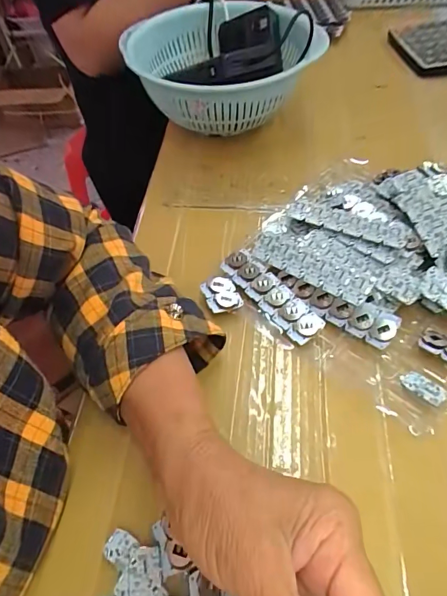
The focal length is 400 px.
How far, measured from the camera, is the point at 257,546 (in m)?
0.17

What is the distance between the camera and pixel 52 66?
65.50 inches

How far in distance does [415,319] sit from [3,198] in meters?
0.32

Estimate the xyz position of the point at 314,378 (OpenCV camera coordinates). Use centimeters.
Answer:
(7.2, 6.4, 32.0)

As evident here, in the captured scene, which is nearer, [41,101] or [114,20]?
[114,20]

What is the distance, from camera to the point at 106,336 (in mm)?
268

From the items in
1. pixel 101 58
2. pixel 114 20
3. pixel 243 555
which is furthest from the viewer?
pixel 101 58

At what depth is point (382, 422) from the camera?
29.5 centimetres

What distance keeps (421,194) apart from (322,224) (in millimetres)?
95

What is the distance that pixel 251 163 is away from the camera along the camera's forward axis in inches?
23.69

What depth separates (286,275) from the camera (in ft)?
1.19

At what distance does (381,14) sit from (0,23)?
1563 mm

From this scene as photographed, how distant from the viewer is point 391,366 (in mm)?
320

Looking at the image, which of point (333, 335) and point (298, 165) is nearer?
point (333, 335)

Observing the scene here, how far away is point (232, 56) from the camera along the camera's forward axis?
16.48 inches

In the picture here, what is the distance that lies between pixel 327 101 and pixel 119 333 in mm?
420

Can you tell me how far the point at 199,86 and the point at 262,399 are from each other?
31.0 cm

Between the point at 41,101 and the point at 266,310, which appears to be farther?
the point at 41,101

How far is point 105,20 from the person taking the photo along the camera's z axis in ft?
1.86

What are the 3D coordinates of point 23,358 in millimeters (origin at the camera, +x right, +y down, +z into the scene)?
(-121, 37, 241)

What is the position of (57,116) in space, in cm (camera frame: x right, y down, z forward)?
(-72.8, -79.1, 177.2)

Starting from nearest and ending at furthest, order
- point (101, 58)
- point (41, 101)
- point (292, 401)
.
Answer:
point (292, 401)
point (101, 58)
point (41, 101)

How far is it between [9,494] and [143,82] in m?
0.44
